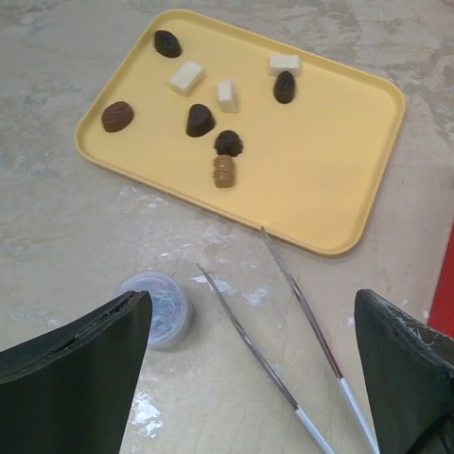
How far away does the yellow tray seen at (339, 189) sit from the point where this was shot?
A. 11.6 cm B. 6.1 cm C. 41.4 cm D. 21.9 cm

C.

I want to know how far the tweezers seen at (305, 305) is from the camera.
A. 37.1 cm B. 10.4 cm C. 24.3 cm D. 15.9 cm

A.

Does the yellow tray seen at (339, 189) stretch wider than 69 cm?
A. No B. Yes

A.

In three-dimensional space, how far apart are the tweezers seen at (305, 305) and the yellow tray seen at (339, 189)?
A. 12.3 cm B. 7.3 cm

A.

